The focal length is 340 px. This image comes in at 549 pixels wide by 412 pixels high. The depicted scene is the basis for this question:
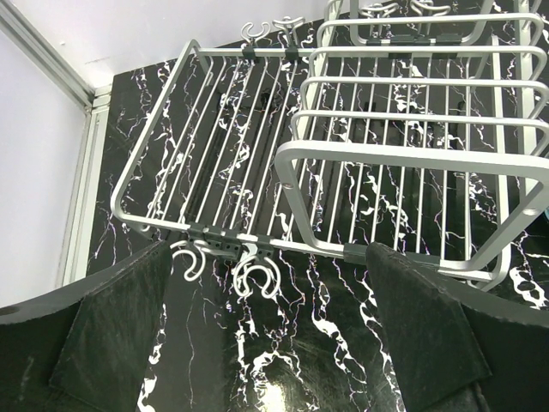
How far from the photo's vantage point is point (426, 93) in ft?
1.594

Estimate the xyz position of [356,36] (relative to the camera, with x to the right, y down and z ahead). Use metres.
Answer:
(0.109, -0.233, 0.449)

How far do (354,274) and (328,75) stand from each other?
33.2 cm

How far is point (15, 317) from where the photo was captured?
6.7cm

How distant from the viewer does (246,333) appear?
1.275 ft

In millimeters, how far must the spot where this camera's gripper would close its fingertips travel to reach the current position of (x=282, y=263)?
273

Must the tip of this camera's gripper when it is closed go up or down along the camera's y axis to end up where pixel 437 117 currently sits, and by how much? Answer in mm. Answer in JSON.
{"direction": "up", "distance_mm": 71}

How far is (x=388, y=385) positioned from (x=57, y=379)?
0.345 m

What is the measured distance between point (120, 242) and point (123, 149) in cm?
17.1

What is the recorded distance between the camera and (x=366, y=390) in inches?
13.39

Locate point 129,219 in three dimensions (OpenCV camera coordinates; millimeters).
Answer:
(-177, 12, 402)

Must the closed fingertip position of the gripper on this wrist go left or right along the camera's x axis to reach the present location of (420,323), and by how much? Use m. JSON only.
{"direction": "right", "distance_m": 0.044}

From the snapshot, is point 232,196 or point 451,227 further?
point 232,196

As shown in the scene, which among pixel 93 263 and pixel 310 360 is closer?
pixel 310 360

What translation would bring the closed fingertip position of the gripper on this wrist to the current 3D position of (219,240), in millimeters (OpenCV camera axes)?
(-62, 16, 229)

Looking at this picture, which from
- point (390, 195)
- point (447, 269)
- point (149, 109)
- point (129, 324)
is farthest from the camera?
point (149, 109)

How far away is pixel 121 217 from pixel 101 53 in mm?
387

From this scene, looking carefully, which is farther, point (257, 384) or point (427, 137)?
point (427, 137)

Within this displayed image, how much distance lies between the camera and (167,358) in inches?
15.50

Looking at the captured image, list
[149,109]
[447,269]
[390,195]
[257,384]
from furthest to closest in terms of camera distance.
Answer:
[149,109]
[390,195]
[257,384]
[447,269]

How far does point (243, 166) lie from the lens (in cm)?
49.6

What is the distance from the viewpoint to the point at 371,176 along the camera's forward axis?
1.465 feet

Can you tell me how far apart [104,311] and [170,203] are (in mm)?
419

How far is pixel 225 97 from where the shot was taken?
56.3cm

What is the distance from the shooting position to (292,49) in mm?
490

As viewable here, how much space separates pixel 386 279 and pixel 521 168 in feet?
0.319

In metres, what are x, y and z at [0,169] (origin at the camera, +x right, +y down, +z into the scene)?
(-0.390, -0.056, 0.469)
